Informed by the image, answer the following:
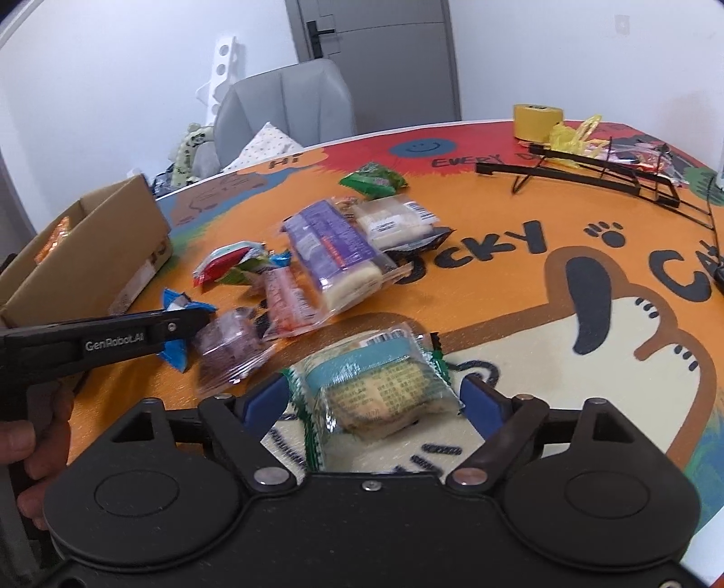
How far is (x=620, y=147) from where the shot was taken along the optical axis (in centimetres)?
34.9

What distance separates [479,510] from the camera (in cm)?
4.7

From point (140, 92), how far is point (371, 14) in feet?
4.681

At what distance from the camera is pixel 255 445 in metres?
0.066

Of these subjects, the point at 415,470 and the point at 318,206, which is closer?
the point at 415,470

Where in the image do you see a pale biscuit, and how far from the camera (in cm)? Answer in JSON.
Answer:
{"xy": [376, 389], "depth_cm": 13.2}

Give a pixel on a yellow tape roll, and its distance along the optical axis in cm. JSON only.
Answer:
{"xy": [536, 122], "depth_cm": 39.8}

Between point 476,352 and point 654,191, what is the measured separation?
336mm

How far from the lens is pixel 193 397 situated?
185mm

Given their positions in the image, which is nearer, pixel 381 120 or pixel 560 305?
pixel 560 305

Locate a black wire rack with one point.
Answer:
(597, 174)

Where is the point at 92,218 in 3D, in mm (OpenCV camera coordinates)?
(-245, -70, 216)

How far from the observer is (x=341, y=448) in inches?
5.91

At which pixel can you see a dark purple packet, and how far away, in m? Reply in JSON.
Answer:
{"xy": [226, 344], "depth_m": 0.178}

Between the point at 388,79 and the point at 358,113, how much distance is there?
10.82 inches

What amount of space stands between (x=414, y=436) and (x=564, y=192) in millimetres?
293

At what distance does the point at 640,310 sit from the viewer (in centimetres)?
17.5

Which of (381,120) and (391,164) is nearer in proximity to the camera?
(391,164)

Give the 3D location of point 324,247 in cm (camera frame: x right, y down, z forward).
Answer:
(-3.1, -3.3, 21.9)

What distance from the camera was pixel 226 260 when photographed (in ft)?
0.883

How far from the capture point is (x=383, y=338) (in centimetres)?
15.1
